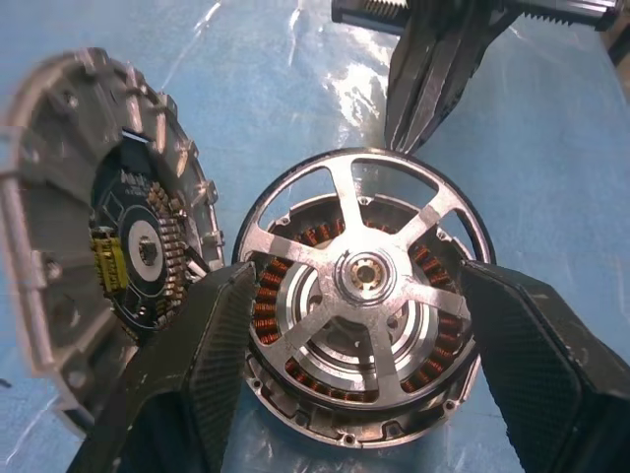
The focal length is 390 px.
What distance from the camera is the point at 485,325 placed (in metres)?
0.090

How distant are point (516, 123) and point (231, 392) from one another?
246 mm

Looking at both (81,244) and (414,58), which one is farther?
(414,58)

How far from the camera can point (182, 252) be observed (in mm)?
118

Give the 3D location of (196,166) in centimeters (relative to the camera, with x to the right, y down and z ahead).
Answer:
(-4.1, -2.6, 13.3)

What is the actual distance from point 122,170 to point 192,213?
0.032 meters

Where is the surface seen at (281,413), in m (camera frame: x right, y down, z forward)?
(-0.011, 0.056, 0.127)

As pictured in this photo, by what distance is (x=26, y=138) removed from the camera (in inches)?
2.35

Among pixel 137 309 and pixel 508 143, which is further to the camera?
pixel 508 143

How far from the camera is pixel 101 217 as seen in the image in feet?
0.277

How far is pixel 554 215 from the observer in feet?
0.688

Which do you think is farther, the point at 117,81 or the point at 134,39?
the point at 134,39

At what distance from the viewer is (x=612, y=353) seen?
64 millimetres

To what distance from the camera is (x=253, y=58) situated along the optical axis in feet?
0.872

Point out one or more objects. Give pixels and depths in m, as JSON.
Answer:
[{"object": "lid", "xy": [94, 222], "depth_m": 0.081}, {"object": "spoked rotor", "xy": [359, 271], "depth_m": 0.126}]

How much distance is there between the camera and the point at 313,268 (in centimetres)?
13.0

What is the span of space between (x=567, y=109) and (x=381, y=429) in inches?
9.78

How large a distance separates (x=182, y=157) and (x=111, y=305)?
2.49 inches
